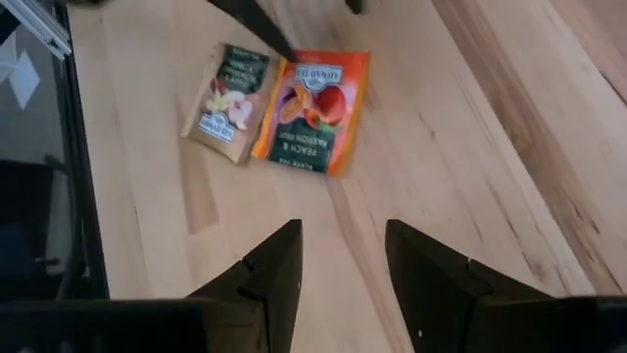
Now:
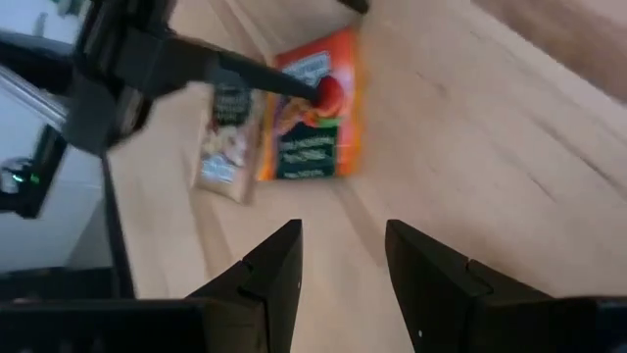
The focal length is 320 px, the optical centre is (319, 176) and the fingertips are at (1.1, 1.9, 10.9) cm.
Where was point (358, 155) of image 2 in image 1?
[346, 163]
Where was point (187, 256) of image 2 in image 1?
[168, 200]
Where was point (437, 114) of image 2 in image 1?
[424, 152]
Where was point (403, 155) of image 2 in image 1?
[383, 175]
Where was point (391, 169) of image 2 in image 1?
[371, 182]
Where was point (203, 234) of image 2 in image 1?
[187, 187]
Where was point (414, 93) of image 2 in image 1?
[404, 130]
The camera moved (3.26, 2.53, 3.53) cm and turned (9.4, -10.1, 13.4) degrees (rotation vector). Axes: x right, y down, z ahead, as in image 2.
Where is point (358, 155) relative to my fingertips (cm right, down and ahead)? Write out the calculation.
In image 1: (346, 163)
Lens distortion: small
Without the rotation = (346, 163) rotated by (-9.4, 10.1, -13.4) degrees = (406, 203)
Shift in x = 406 - 358 = 48 px
Pixels from centre = 406 - 319 = 87 px
Depth = (focal length · move right - pixels from centre · move ahead) / shift = (320 · 3.26 - 87 · 3.53) / 48 = (1043.2 - 307.11) / 48 = 736.09 / 48 = 15.3 cm
Right of the camera = (x - centre x) · depth / focal length = (358 - 319) · 15.3 / 320 = 1.9 cm
Down from the camera = (y - centre y) · depth / focal length = (155 - 176) · 15.3 / 320 = -1.0 cm
From the fingertips = (right, down, depth) - fingertips = (1.9, -1.0, 15.3) - (1.1, 1.9, 10.9) = (0.8, -2.9, 4.4) cm
Would closing now pinch that exact spot? no
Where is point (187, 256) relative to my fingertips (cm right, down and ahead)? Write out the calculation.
In image 1: (168, 200)
Lens distortion: small
Without the rotation = (168, 200) rotated by (-9.4, 10.1, -13.4) degrees = (243, 278)
Shift in x = 243 - 187 = 56 px
Pixels from centre = 243 - 319 = -76 px
Depth = (focal length · move right - pixels from centre · move ahead) / shift = (320 · 3.26 - (-76) · 3.53) / 56 = (1043.2 - (-268.28)) / 56 = 1311.48 / 56 = 23.4 cm
Right of the camera = (x - centre x) · depth / focal length = (187 - 319) · 23.4 / 320 = -9.7 cm
Down from the camera = (y - centre y) · depth / focal length = (256 - 176) · 23.4 / 320 = 5.8 cm
From the fingertips = (right, down, depth) - fingertips = (-9.7, 5.8, 23.4) - (1.1, 1.9, 10.9) = (-10.8, 3.9, 12.5) cm
Would closing now pinch that exact spot? no
